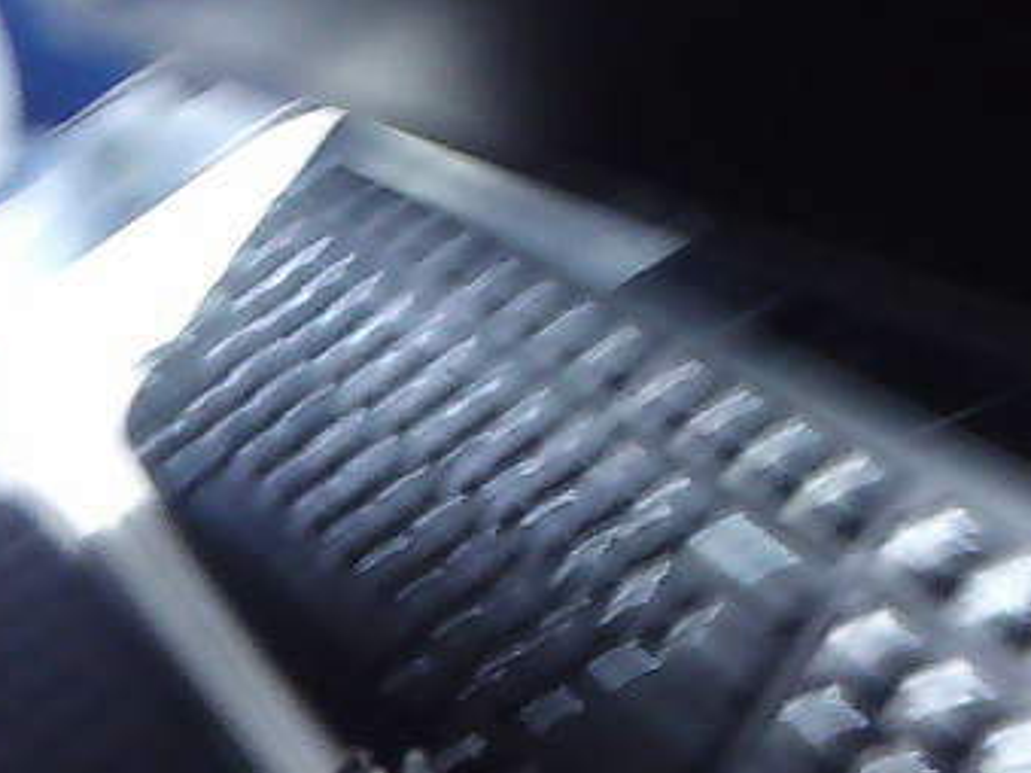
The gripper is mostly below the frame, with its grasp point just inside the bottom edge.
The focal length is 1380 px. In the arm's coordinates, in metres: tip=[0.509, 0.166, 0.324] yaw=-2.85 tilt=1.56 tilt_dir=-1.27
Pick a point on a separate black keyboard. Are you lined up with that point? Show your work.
Separate black keyboard: pixel (737, 543)
Where the gripper would land if lowered straight down: below the image
Gap right in the image ~ 0.013 m
Gap up in the image ~ 0.175 m
Image right, in the arm's axes = (cos(yaw), sin(yaw)) = (cos(-2.85), sin(-2.85)) = (-0.958, -0.287)
Image up, in the arm's axes = (-sin(yaw), cos(yaw)) = (0.287, -0.958)
Move = gap right * image right + gap up * image up = 0.013 * (-0.958, -0.287) + 0.175 * (0.287, -0.958) = (0.038, -0.171) m
New position = tip + move = (0.509, 0.166) + (0.038, -0.171) = (0.547, -0.005) m
Distance to move = sqrt(0.038**2 + (-0.171)**2) = 0.175 m
Lined up (within 0.02 m)? 0.175 >= 0.02, so no
